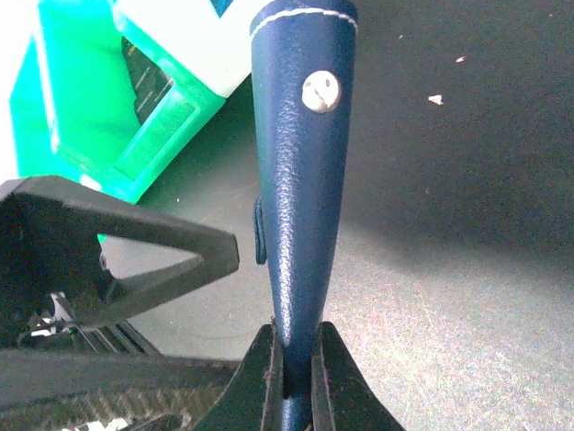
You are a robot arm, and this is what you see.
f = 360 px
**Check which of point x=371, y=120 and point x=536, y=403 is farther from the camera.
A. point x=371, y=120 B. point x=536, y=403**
A. point x=371, y=120

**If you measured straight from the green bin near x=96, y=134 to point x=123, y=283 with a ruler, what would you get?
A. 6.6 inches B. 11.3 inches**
A. 6.6 inches

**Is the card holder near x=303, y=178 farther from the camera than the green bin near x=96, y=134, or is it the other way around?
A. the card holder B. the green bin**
B. the green bin

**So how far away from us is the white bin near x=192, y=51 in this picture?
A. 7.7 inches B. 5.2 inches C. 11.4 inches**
A. 7.7 inches

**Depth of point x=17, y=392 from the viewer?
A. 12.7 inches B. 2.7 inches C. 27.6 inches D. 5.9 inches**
B. 2.7 inches

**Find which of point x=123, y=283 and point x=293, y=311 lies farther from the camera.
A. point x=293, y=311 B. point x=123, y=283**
B. point x=123, y=283

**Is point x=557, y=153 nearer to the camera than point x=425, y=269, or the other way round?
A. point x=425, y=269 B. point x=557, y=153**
B. point x=557, y=153

